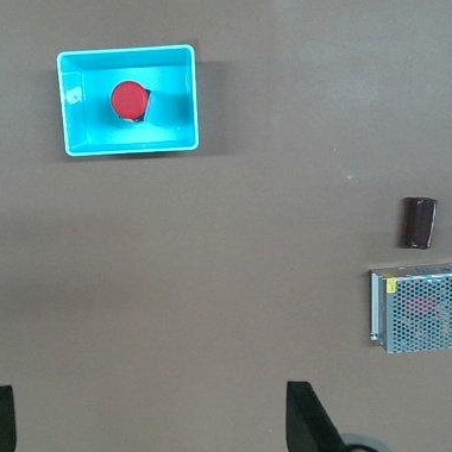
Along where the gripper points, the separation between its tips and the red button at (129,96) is 330 mm.
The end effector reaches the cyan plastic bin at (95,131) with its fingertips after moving 96 mm left, 135 mm up and 411 mm forward.
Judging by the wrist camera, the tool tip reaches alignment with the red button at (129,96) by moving up.
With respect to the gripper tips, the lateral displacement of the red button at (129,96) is 45 mm left.
